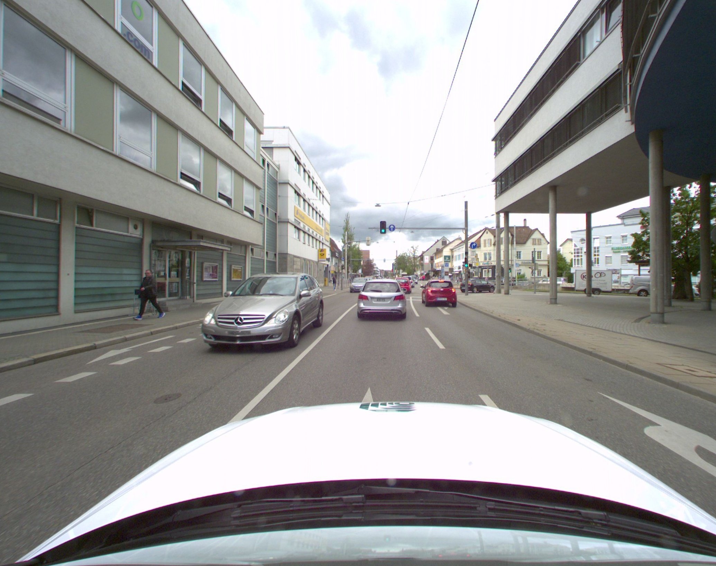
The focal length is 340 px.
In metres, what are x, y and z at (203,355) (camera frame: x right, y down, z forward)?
(-3.04, 1.42, 7.00)

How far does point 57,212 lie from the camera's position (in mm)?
10550

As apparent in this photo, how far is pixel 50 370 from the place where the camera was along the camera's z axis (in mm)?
6211

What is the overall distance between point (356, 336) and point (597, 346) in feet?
18.4

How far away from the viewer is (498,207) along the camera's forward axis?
26283mm

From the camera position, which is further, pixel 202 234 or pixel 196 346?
pixel 202 234

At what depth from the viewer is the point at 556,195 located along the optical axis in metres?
21.3

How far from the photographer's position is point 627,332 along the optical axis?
9675 millimetres

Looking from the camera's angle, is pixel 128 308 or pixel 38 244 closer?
pixel 38 244

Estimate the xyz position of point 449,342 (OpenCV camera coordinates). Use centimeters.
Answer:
(223, 141, 798)

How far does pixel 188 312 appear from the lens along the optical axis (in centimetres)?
1457

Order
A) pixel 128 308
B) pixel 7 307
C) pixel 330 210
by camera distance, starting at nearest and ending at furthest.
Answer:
pixel 7 307 < pixel 128 308 < pixel 330 210

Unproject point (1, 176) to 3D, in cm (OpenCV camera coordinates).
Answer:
(-825, -247, 844)

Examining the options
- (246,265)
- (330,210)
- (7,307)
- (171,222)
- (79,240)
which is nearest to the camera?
(7,307)

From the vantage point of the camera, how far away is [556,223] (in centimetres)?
1875

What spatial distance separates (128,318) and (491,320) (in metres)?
12.8

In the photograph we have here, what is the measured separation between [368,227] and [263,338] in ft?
69.7

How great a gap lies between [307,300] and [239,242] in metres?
15.6

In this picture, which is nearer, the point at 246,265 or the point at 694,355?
the point at 694,355

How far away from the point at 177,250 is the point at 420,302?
13359 millimetres

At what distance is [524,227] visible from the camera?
72.1 metres

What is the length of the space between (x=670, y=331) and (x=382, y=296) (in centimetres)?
907

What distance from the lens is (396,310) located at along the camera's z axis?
37.5 feet
